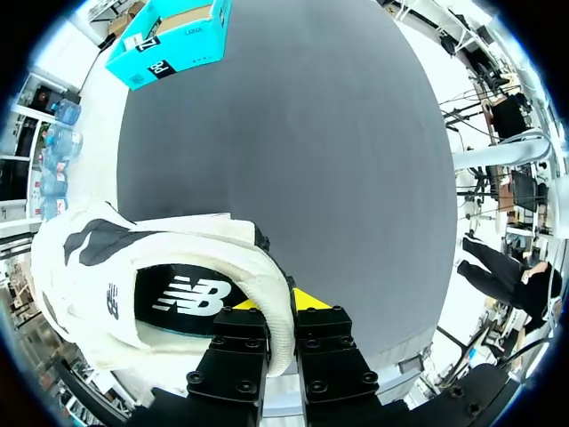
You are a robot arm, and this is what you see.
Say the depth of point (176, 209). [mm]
~354 mm.
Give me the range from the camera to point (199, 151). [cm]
~34.8 cm.
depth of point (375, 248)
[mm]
~396 mm.
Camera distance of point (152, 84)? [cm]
~31.8 cm.
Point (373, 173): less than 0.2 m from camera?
No.
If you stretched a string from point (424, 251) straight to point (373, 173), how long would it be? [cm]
~27.6 cm.
